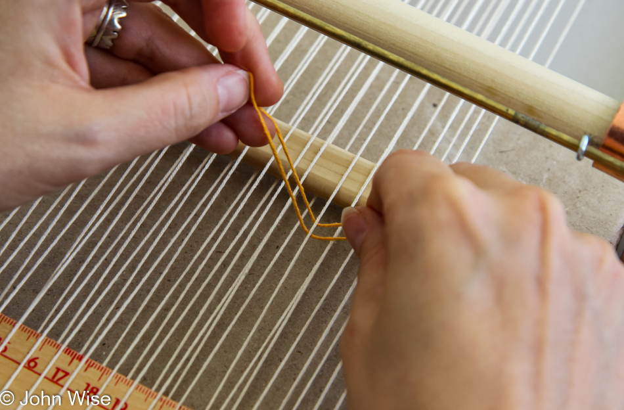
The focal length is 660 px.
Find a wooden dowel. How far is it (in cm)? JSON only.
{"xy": [320, 169], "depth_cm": 22.9}
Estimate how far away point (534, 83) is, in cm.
16.3
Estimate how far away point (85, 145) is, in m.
0.16
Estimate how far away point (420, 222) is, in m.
0.14
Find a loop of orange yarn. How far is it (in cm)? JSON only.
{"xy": [292, 167], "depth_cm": 19.8}
